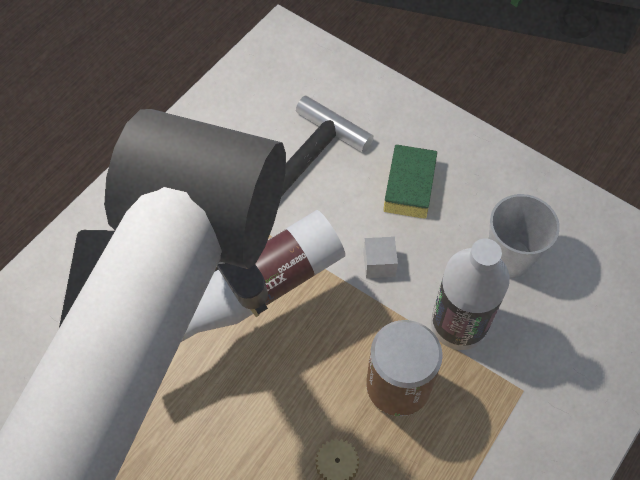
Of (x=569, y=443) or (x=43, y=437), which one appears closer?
(x=43, y=437)

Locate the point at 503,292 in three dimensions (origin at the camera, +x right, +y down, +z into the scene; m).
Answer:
(0.190, 0.054, 0.844)

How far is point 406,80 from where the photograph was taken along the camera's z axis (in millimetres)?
1144

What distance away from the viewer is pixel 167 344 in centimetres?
52.8

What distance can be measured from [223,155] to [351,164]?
52.3 cm

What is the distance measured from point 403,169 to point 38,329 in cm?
48.7

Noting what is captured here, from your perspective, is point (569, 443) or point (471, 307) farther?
point (569, 443)

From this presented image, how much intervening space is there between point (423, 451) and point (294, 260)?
0.26 meters

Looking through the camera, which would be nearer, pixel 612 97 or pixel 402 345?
pixel 402 345

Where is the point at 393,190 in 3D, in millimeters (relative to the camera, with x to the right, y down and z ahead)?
(92, -62, 1021)

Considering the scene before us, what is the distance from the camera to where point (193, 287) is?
0.55m

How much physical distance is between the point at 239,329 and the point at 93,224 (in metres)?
0.24

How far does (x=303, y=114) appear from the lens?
3.607 feet

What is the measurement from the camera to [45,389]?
484 mm

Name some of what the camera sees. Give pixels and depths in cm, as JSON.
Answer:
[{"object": "bottle", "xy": [470, 295], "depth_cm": 83.6}, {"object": "gear", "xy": [334, 456], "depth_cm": 87.6}]

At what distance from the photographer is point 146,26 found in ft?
7.05

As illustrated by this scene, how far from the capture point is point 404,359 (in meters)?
0.83

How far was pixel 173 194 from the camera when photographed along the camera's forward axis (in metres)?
0.56
